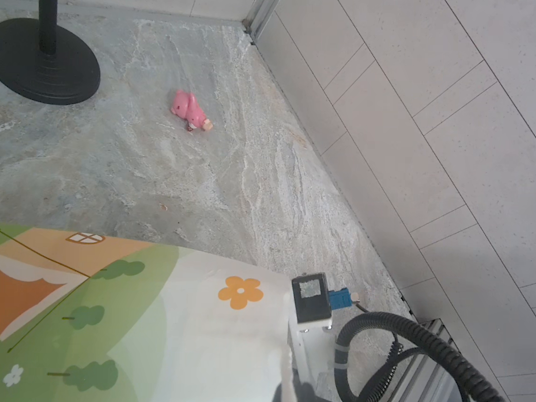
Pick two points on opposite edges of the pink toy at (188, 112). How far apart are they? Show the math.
True size ≈ 6.0 cm
Edges: (176, 92), (198, 127)
Apparent size = √((198 - 176)² + (127 - 92)²) = 41 px
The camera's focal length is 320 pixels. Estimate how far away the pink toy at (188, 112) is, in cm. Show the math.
Depth = focal length · true size / apparent size = 320 · 6.0 / 41 = 46.8 cm
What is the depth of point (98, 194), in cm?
37.6
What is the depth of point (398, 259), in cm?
66.4
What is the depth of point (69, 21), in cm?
44.4
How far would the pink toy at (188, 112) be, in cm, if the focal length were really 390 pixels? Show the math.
Depth = focal length · true size / apparent size = 390 · 6.0 / 41 = 57.1 cm
